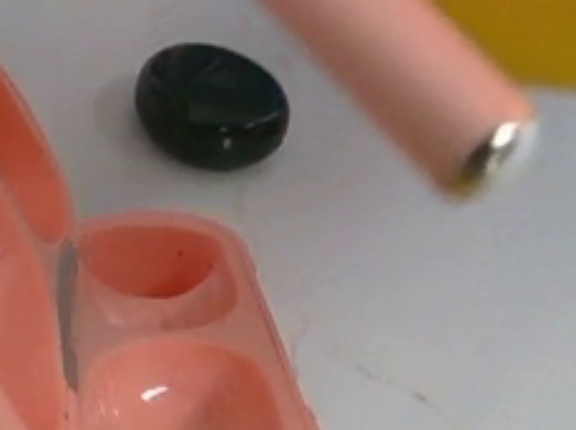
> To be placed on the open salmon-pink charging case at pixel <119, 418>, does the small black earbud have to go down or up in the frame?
down
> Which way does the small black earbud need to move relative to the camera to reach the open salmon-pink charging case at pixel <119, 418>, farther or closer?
closer
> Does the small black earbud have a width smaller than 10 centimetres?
yes
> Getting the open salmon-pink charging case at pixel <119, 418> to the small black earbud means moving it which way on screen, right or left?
right
